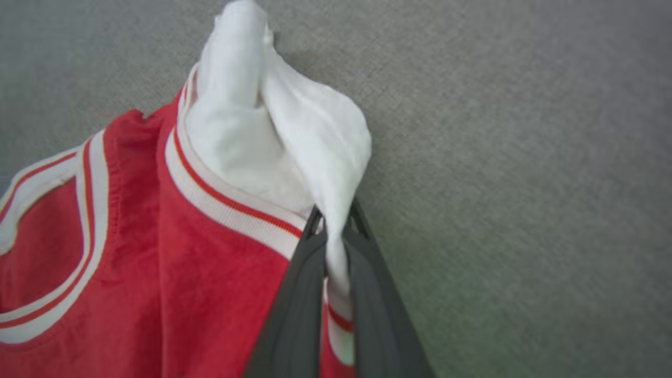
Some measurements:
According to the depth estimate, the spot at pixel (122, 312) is four inches from the camera.
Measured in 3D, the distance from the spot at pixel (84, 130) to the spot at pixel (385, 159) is seven inches.
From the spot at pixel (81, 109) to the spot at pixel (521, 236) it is ten inches.
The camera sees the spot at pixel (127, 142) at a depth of five inches.
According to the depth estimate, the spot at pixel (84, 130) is six inches from the camera.
